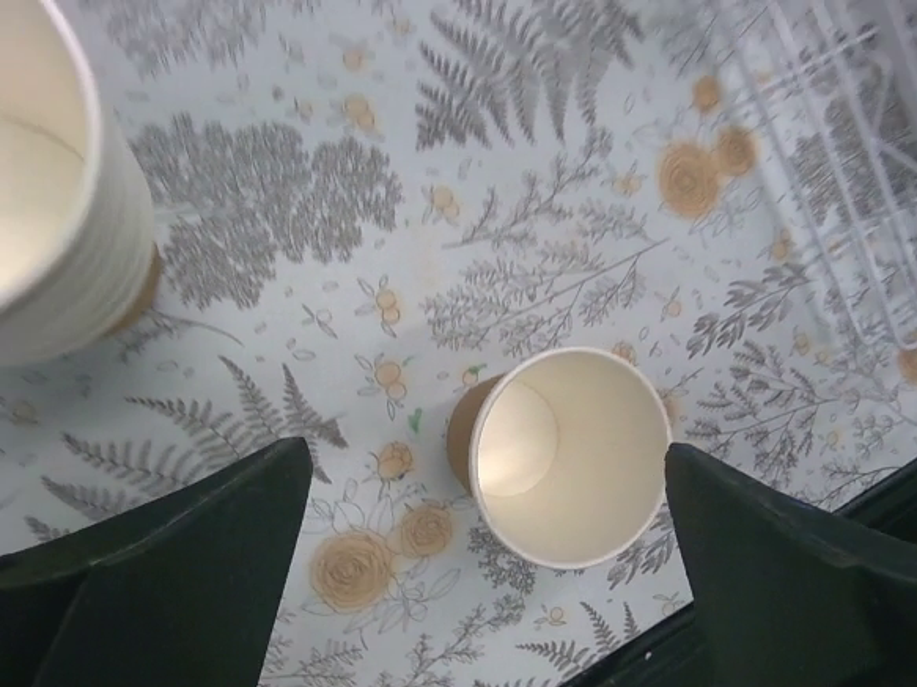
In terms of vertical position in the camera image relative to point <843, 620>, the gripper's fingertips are further up.
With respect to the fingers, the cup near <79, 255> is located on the left.
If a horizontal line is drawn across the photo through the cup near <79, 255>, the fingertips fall below it.
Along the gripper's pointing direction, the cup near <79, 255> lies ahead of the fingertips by 2 centimeters.
